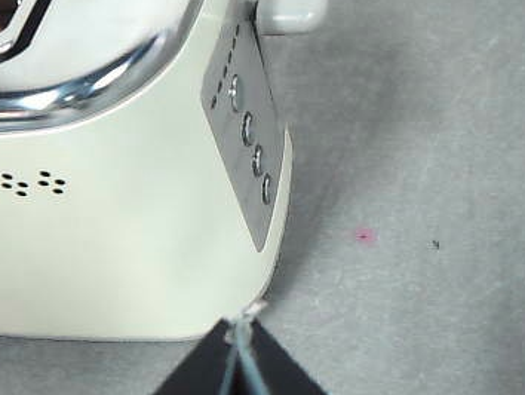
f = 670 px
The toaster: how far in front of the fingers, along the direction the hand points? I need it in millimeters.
90 mm

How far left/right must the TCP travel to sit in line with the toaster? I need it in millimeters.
Left 57 mm

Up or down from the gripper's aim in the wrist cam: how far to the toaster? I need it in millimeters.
Up 3 mm

